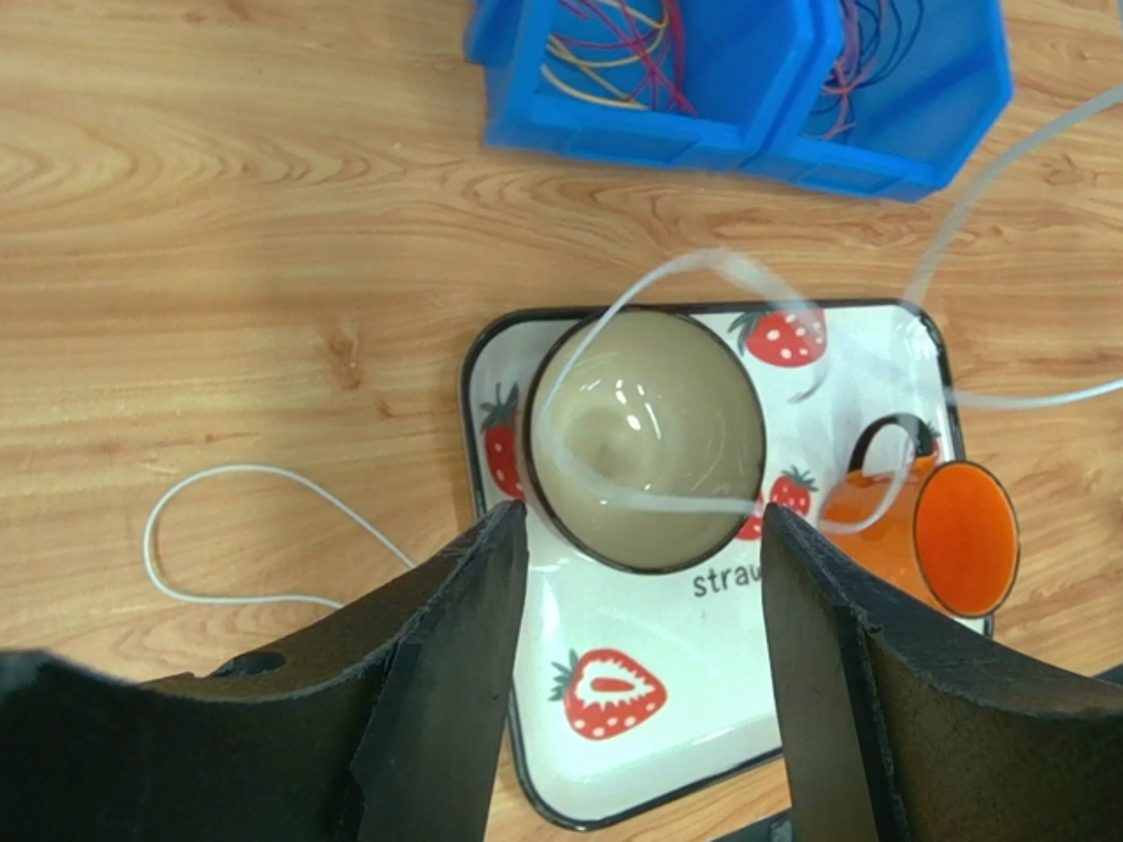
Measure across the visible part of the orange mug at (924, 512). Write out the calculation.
Physical span: about 11.3 cm
Opposite edges: (848, 467), (1017, 568)
Apparent span = sqrt((1017 - 848)^2 + (568 - 467)^2) = 197 px
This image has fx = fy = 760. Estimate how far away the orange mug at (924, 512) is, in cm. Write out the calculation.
Distance = focal length * physical span / apparent span = 760 * 11.3 / 197 = 43.6 cm
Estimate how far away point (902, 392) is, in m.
0.534
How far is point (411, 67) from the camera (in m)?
0.401
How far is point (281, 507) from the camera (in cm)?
34.4
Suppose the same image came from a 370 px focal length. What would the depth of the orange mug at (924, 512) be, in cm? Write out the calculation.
Distance = focal length * physical span / apparent span = 370 * 11.3 / 197 = 21.2 cm
